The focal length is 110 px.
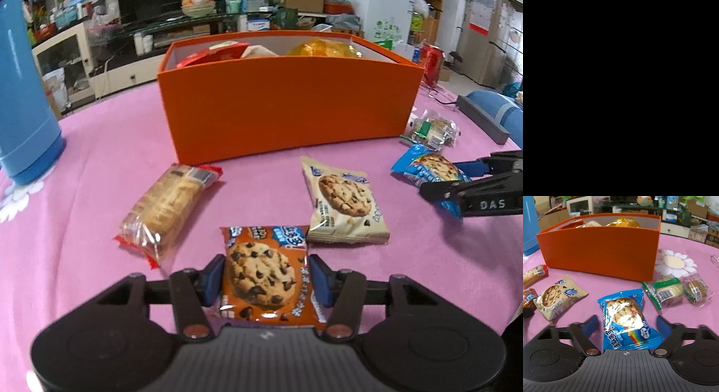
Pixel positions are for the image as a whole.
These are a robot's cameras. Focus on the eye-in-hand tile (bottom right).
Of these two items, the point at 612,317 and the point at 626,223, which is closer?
the point at 612,317

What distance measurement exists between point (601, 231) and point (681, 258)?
0.235 meters

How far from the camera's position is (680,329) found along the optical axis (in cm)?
7.9

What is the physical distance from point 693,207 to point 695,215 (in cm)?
12.7

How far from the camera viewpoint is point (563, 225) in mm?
288

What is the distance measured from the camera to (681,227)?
115.3 centimetres

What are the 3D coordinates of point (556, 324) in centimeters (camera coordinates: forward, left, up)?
(16.2, 10.4, -4.9)

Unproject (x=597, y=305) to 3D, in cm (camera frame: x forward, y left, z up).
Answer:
(18.6, 3.9, -1.9)

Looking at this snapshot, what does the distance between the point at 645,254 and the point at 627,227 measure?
53 mm

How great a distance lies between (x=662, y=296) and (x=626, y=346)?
0.323 feet

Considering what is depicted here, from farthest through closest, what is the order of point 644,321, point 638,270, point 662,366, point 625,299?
point 638,270
point 625,299
point 644,321
point 662,366

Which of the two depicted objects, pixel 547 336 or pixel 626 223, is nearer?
pixel 547 336

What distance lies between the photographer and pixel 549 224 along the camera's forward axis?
1103mm

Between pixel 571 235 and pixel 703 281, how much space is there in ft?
0.868

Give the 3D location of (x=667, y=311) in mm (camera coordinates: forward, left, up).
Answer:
(173, -73, -29)

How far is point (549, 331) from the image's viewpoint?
77 millimetres

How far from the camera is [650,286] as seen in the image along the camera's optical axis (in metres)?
0.194

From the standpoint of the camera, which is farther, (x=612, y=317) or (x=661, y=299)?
(x=661, y=299)

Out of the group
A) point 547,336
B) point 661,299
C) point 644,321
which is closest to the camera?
point 547,336

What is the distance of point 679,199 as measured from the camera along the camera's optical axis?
115.9 cm

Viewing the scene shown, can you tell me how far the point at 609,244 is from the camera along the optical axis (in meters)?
0.179

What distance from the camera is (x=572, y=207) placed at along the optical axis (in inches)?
53.66

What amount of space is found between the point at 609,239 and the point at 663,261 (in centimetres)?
16.6
